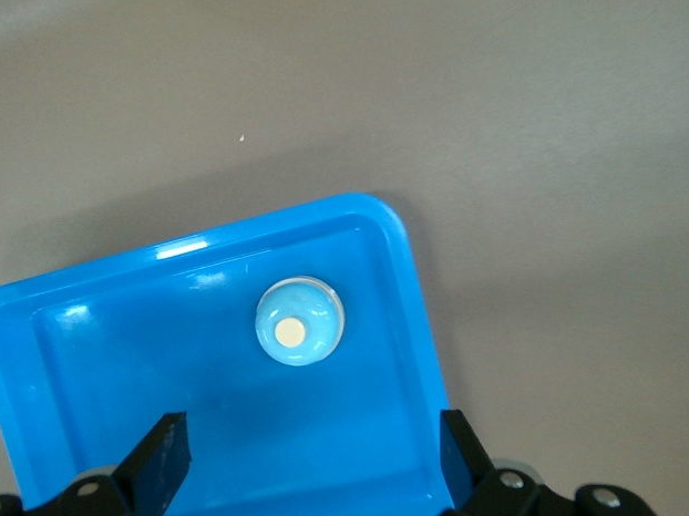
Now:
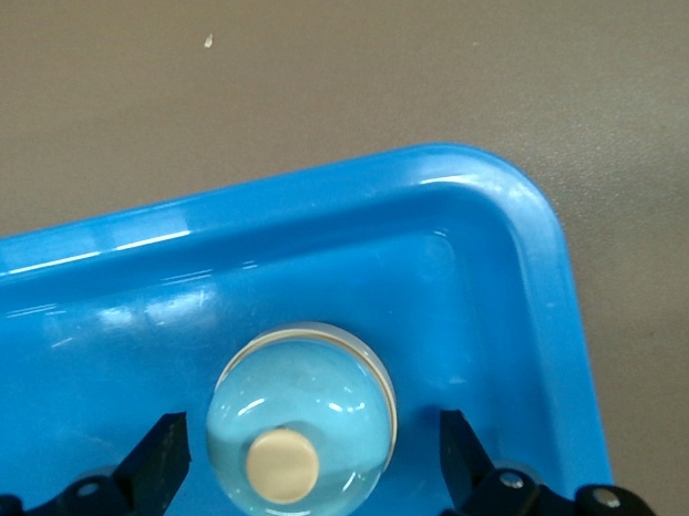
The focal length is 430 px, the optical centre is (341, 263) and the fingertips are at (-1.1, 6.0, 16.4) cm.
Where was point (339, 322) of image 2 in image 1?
[313, 274]
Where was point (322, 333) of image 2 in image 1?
[305, 279]
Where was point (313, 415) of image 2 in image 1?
[302, 312]
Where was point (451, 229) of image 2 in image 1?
[360, 229]
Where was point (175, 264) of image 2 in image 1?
[232, 251]
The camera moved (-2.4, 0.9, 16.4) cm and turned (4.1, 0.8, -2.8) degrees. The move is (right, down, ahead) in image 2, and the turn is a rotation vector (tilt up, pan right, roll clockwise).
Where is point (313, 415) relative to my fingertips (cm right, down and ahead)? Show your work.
Same point in image 1: (302, 312)
Lens distortion: small
Corrected for the turn = (302, 312) rotated by (-4.1, -0.8, 2.8) degrees = (292, 341)
Parallax in y = 341 - 415 = -74 px
Pixels from centre = 341 - 263 = 78 px
Depth = (focal length * move down - pixels from centre * move ahead) / parallax = (430 * 0.9 - 78 * 16.4) / (-74) = (387 - 1279.2) / (-74) = -892.2 / (-74) = 12.1 cm
Right of the camera = (x - centre x) * depth / focal length = (313 - 341) * 12.1 / 430 = -0.8 cm
Down from the camera = (y - centre y) * depth / focal length = (415 - 263) * 12.1 / 430 = 4.3 cm
Offset = (right, down, depth) - fingertips = (-0.8, 4.3, 12.1) - (-1.1, 6.0, 16.4) = (0.3, -1.7, -4.3) cm
Between the fingers? no
